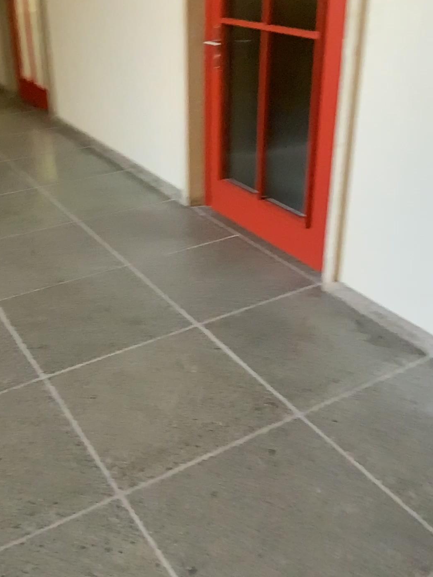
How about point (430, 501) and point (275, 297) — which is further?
point (275, 297)

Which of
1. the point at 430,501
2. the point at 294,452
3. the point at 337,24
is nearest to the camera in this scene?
the point at 430,501

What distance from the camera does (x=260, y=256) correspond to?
11.2ft

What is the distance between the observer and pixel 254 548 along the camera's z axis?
6.09ft

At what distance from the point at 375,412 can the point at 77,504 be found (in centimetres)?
105

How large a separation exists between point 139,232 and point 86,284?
0.65m

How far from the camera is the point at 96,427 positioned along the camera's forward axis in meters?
2.26

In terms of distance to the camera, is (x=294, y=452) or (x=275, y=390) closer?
(x=294, y=452)

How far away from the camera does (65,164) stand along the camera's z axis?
4754 mm

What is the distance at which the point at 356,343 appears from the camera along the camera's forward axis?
2.73m

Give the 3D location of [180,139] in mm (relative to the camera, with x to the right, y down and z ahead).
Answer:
(-218, -893, 3899)

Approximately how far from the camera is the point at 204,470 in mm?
2104

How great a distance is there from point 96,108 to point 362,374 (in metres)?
3.17

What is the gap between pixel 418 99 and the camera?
2384 millimetres

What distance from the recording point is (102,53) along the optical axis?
14.8ft

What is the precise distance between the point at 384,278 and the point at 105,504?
148 cm

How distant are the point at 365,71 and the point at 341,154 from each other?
1.21ft

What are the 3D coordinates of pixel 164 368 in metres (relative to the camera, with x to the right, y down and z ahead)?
(-0.20, 0.31, 2.56)

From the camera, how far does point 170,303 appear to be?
9.81 ft

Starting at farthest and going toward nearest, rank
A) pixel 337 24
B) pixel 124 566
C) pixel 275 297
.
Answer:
pixel 275 297, pixel 337 24, pixel 124 566

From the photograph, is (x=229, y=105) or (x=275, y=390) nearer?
(x=275, y=390)

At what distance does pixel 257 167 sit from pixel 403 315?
1134 millimetres

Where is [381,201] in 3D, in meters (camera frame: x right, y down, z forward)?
(0.67, -0.35, 2.69)
